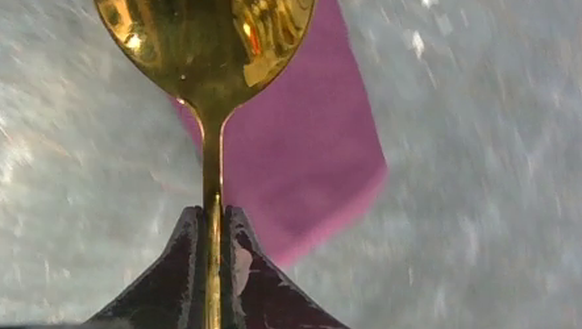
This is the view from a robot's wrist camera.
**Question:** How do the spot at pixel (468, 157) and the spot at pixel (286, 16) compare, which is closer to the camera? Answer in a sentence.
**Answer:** Of the spot at pixel (468, 157) and the spot at pixel (286, 16), the one in front from the camera's view is the spot at pixel (286, 16).

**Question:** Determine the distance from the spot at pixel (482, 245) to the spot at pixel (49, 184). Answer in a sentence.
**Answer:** The 3D distance between the spot at pixel (482, 245) and the spot at pixel (49, 184) comes to 296 mm.

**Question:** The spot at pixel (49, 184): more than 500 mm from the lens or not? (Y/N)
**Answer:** N

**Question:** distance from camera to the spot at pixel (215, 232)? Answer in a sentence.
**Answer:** The distance between the lens and the spot at pixel (215, 232) is 125 mm.

